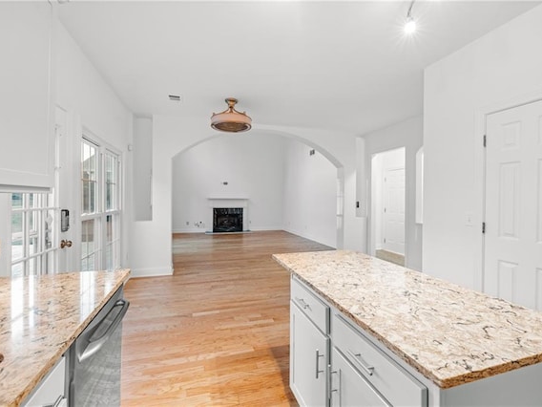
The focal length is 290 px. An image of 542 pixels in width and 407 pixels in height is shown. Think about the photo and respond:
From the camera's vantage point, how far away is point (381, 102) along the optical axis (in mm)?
3854

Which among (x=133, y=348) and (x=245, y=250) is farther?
(x=245, y=250)

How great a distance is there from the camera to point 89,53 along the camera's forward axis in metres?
2.62

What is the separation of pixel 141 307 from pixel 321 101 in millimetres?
3405

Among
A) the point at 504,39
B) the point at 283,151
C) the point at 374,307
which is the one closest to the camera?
the point at 374,307

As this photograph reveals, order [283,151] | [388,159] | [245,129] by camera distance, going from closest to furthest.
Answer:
1. [245,129]
2. [388,159]
3. [283,151]

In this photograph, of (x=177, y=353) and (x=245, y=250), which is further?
(x=245, y=250)

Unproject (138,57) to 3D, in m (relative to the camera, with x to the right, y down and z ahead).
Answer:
(-1.21, -1.34, 2.69)

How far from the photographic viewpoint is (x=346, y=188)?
5.85 m

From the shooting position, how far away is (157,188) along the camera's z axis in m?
4.61

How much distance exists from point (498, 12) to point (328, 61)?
50.2 inches

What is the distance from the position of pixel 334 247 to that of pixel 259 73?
17.5ft

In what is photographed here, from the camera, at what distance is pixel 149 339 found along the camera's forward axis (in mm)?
2645

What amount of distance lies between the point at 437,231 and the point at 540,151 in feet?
3.26

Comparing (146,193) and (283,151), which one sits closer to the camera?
(146,193)

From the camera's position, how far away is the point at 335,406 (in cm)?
122

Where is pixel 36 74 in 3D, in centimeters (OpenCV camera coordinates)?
(-103, -57, 130)

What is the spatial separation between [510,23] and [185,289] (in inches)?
170

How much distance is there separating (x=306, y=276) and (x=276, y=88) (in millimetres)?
2564

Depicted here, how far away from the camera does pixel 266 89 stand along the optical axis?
342 cm

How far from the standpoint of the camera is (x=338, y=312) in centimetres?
123

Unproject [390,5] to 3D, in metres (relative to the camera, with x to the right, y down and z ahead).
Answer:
(0.79, -1.30, 1.86)

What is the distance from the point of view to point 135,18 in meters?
2.10
